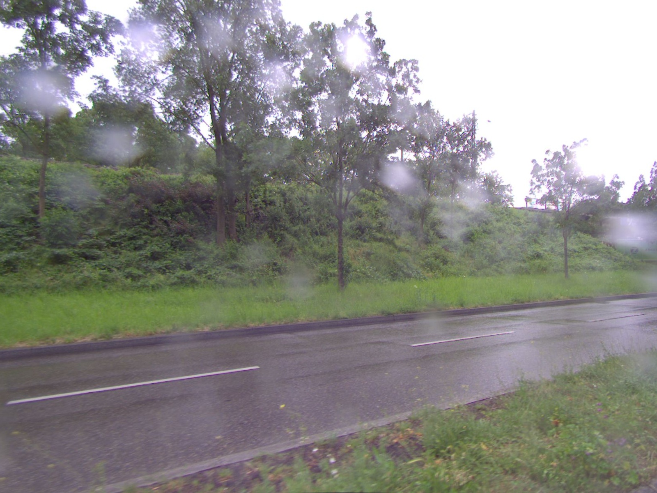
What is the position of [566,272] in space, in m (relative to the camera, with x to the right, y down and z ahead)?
(13.61, 1.41, 22.52)

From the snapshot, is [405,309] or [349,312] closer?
[349,312]

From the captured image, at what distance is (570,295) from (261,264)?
12462 mm

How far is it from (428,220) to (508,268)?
7.34 metres

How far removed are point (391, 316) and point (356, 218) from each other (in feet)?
43.5

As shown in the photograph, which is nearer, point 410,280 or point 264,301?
point 264,301

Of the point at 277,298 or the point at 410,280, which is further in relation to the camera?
the point at 410,280

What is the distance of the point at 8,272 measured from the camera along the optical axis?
1326cm

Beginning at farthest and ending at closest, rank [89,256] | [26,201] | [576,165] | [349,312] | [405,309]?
[576,165] > [26,201] > [89,256] > [405,309] > [349,312]

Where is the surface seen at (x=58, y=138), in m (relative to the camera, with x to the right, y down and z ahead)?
(-23.37, -8.99, 36.24)

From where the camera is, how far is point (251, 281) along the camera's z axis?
53.0 ft

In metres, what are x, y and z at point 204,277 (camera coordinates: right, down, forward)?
(-4.68, 1.14, 15.56)

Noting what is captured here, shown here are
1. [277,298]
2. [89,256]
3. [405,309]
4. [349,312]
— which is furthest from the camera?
[89,256]

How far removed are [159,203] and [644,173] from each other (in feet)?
115

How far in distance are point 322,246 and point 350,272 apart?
9.05 feet

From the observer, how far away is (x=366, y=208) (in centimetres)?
2661

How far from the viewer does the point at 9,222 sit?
53.7 ft

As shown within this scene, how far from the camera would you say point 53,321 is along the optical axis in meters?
8.56

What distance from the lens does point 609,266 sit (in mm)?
28372

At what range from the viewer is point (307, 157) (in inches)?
507

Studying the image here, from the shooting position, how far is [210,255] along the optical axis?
1727 centimetres

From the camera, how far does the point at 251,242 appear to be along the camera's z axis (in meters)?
19.6

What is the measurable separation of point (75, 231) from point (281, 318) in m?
12.2
